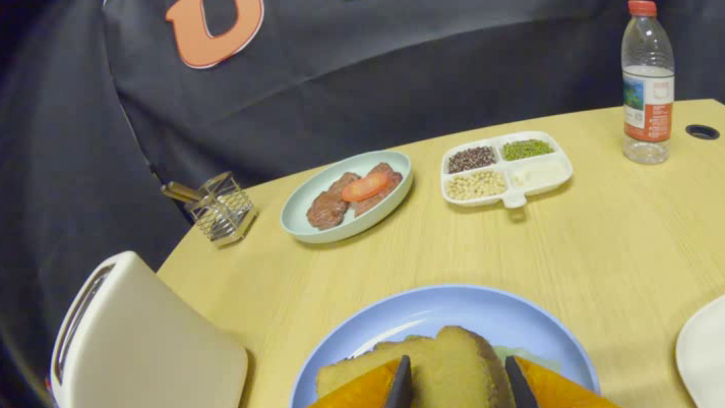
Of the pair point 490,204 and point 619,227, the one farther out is point 490,204.
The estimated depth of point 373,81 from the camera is 66.5 centimeters.
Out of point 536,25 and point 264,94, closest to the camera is point 536,25.
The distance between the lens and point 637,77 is 23.6 centimeters.
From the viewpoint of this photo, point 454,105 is 65.0 centimeters away.
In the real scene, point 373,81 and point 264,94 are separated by 27.0 centimeters, point to point.
